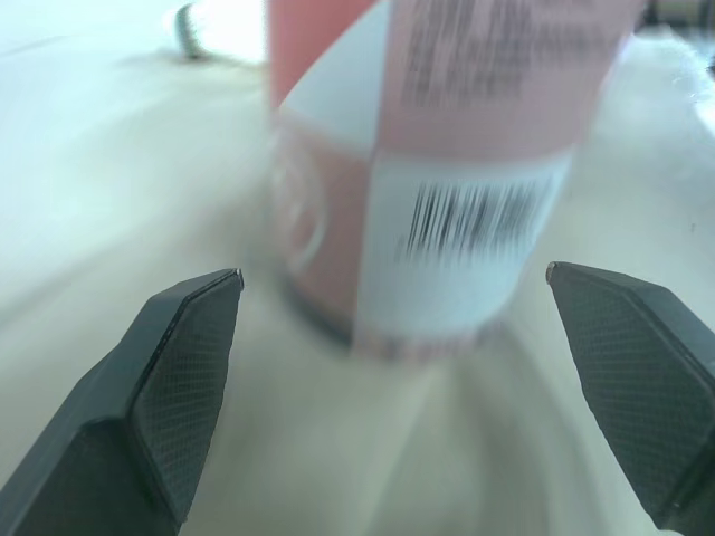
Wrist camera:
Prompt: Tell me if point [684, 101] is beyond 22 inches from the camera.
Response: no

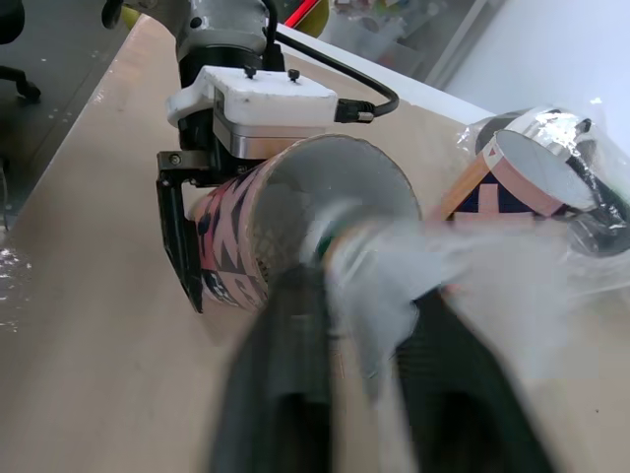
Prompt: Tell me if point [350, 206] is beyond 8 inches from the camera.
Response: no

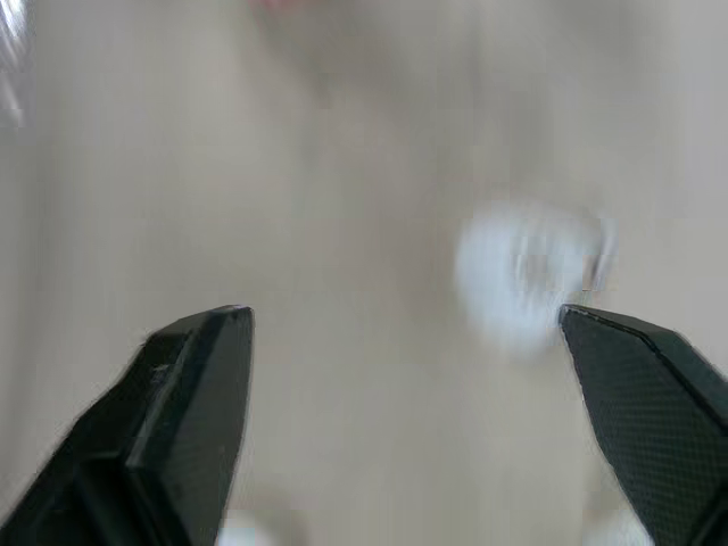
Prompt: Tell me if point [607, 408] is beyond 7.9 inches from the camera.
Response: no

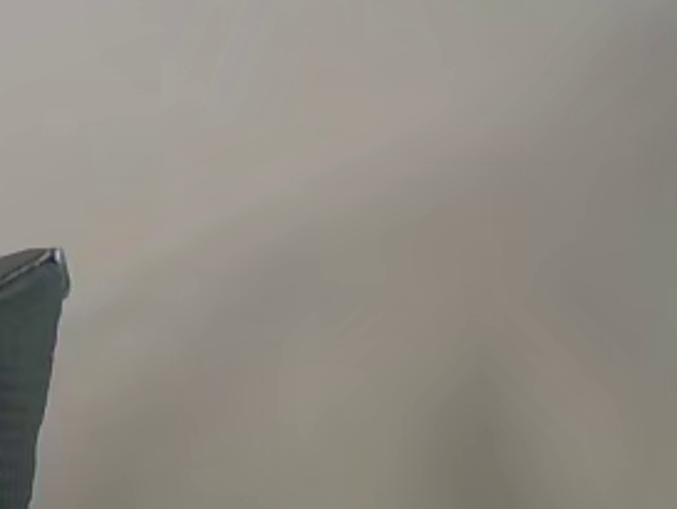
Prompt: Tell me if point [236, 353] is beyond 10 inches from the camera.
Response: no

